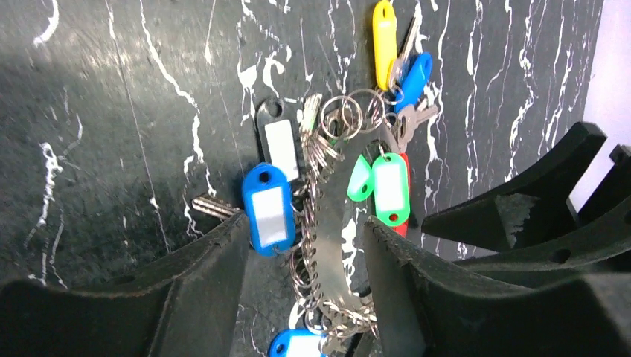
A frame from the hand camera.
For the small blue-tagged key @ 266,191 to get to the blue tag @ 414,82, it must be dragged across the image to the right.
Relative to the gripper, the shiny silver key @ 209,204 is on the left.
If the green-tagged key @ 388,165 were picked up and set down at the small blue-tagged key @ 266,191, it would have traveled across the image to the left.
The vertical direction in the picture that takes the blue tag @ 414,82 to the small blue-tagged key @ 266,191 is down.
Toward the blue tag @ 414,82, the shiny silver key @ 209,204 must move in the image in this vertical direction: up.
